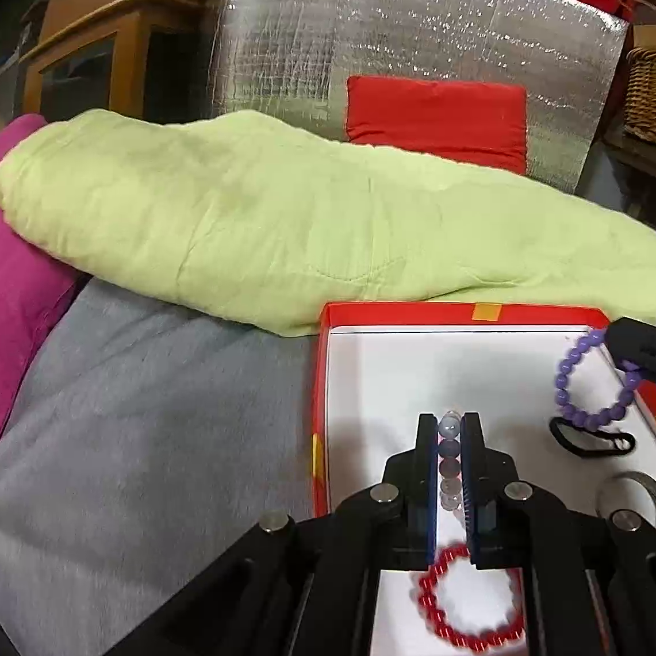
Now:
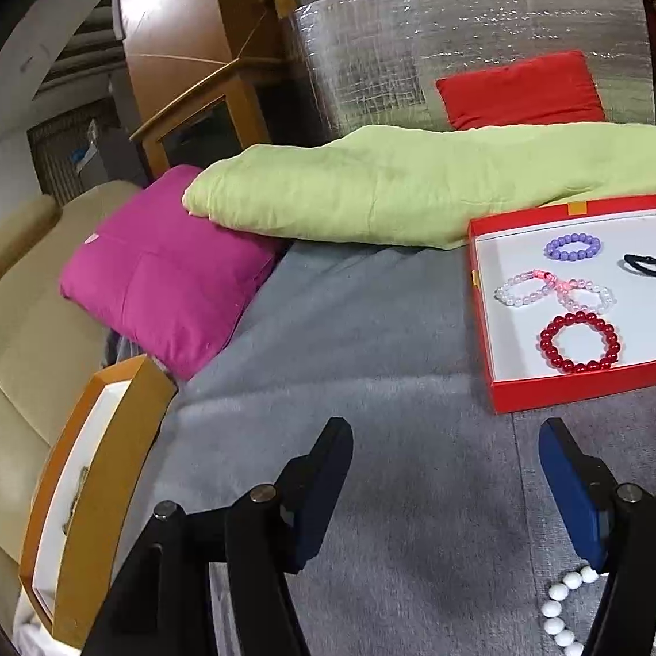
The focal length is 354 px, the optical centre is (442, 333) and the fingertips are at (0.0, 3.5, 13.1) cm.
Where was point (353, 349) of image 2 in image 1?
[139, 519]
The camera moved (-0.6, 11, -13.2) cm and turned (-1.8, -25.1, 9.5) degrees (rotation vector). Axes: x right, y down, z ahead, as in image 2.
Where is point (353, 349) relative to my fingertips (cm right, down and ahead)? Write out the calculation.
In image 1: (139, 519)
Lens distortion: too large to triangulate
Depth ~ 31.6 cm
Right of the camera ~ -8.1 cm
Down from the camera ~ 1.5 cm
Offset = (right, down, depth) - fingertips = (-8.1, 1.5, 31.6) - (0.0, 3.5, 13.1) = (-8.1, -2.0, 18.5) cm
Is that point where the fingertips would close? no
